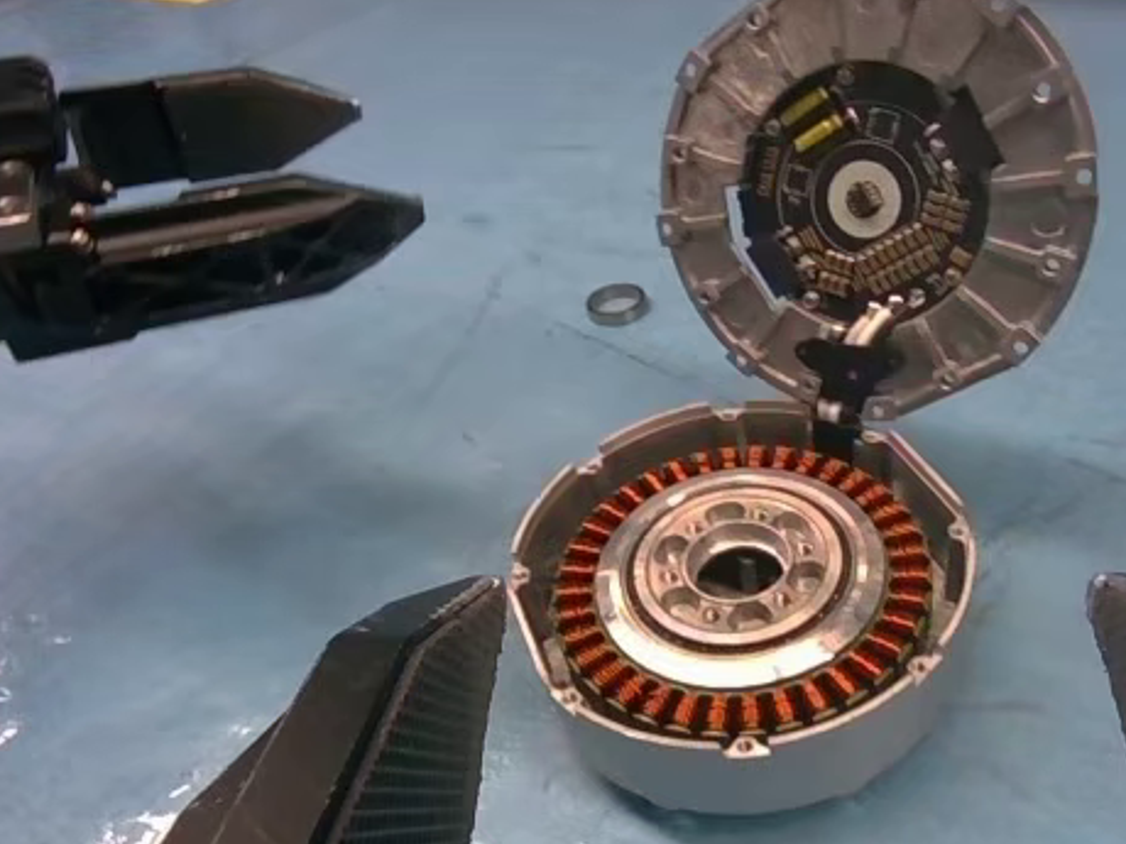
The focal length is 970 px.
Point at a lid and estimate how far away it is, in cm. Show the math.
Position in the image: (879, 177)
Opposite edges: (682, 275), (1076, 78)
Span in pixels = sqrt((1076 - 682)^2 + (275 - 78)^2) = 441 px
Real span: about 9.0 cm
Depth = focal length * real span / span in pixels = 970 * 9.0 / 441 = 19.8 cm
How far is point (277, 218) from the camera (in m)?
0.22
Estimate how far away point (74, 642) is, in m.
0.24
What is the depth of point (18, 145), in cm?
20.9
